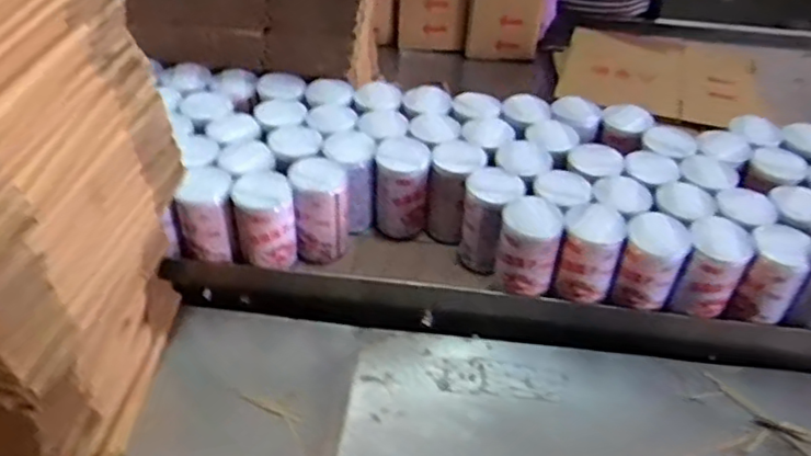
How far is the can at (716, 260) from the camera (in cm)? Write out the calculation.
Opposite edges: (727, 219), (700, 317)
Real span: about 10.9 cm
Span in pixels = sqrt((727 - 700)^2 + (317 - 219)^2) = 102 px
Focal length: about 710 px
Depth = focal length * real span / span in pixels = 710 * 10.9 / 102 = 75.9 cm
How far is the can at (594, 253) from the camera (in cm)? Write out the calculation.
Opposite edges: (600, 203), (582, 302)
Real span: about 11.2 cm
Span in pixels = sqrt((600 - 582)^2 + (302 - 203)^2) = 101 px
Depth = focal length * real span / span in pixels = 710 * 11.2 / 101 = 78.7 cm
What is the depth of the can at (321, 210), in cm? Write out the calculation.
Opposite edges: (314, 156), (329, 263)
Real span: about 12.9 cm
Span in pixels = sqrt((329 - 314)^2 + (263 - 156)^2) = 108 px
Depth = focal length * real span / span in pixels = 710 * 12.9 / 108 = 84.8 cm
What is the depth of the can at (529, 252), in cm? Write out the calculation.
Opposite edges: (535, 196), (522, 295)
Real span: about 10.7 cm
Span in pixels = sqrt((535 - 522)^2 + (295 - 196)^2) = 100 px
Depth = focal length * real span / span in pixels = 710 * 10.7 / 100 = 76.0 cm
